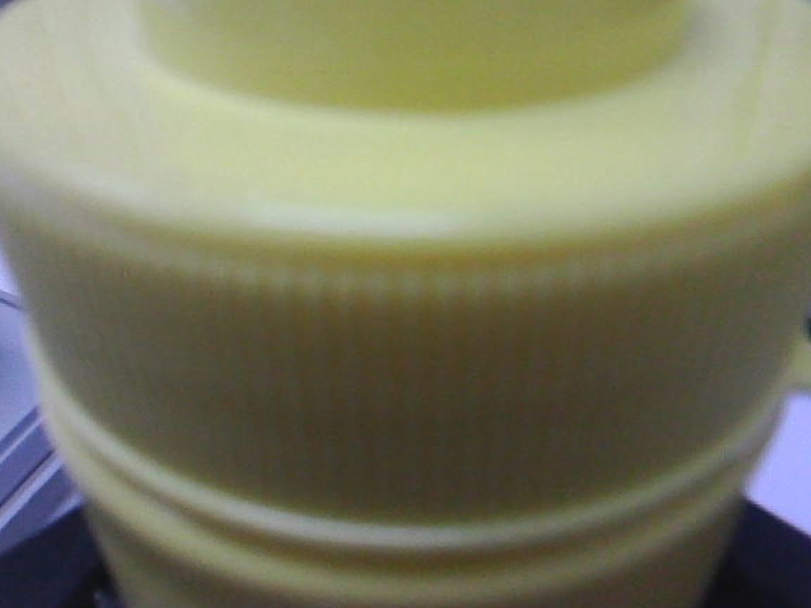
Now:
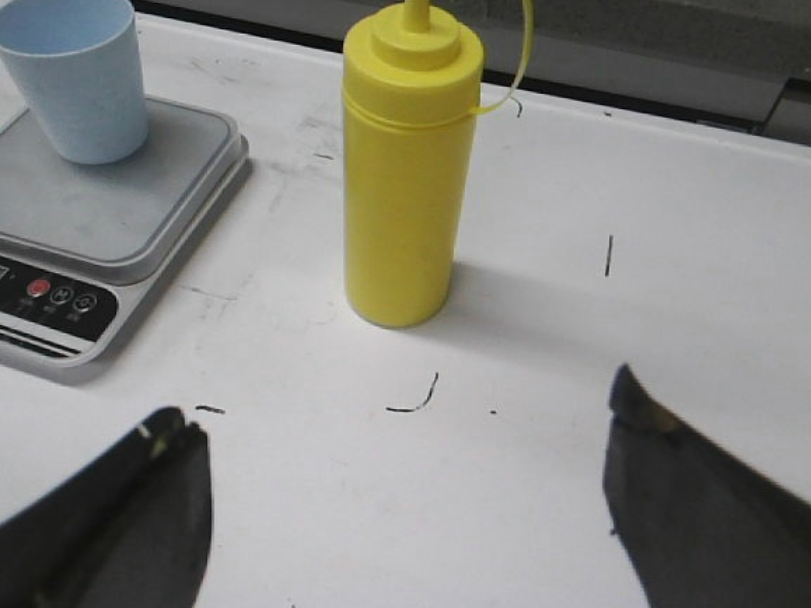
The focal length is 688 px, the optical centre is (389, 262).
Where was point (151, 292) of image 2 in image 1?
out of view
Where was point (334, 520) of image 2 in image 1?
out of view
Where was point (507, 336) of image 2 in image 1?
out of view
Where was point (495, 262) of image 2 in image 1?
out of view
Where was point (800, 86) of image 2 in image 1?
out of view
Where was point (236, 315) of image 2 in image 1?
out of view
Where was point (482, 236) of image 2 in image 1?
out of view
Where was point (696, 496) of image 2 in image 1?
on the gripper
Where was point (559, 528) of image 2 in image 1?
out of view
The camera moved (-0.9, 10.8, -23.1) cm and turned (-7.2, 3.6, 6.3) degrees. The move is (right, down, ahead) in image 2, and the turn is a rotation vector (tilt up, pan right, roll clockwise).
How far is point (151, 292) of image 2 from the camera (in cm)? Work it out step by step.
Same point in image 1: out of view, so can't triangulate
Depth ≈ 40.4 cm
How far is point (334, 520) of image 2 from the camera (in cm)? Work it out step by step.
Same point in image 1: out of view, so can't triangulate
Depth ≈ 32.5 cm
